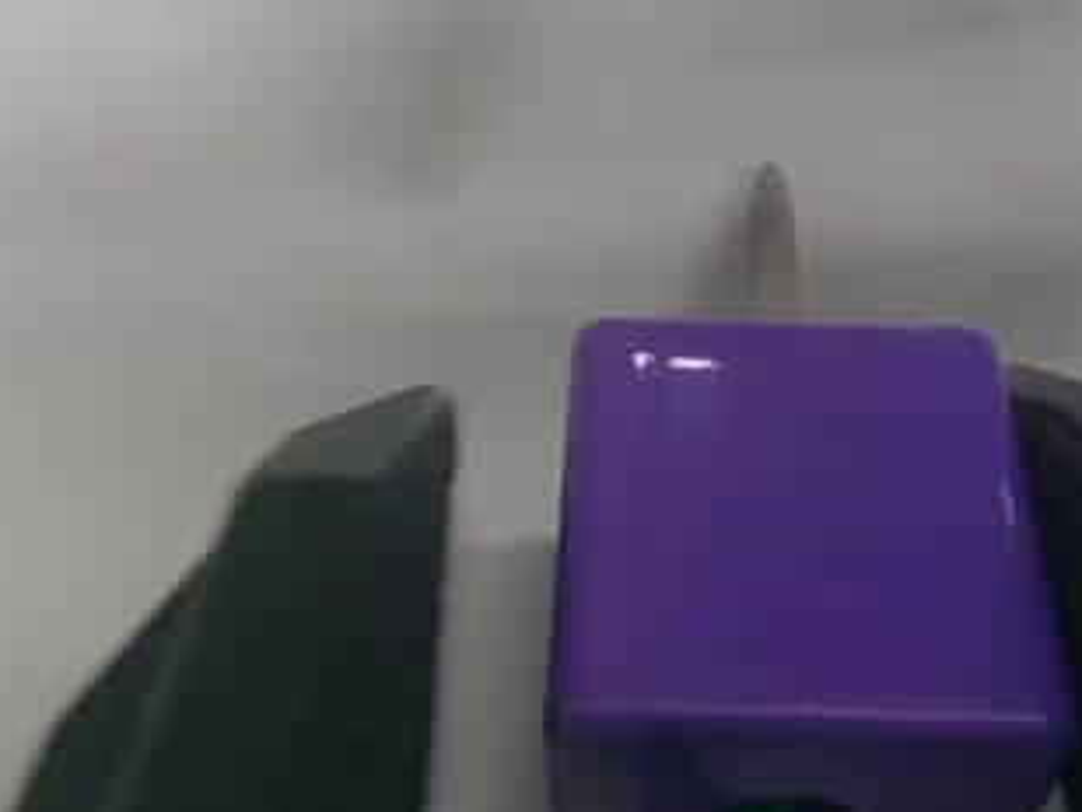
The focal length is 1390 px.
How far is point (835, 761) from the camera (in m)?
0.076
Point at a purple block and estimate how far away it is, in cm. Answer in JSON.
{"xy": [793, 582], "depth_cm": 7.9}
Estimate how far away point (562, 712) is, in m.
0.075
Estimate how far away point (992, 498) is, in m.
0.083
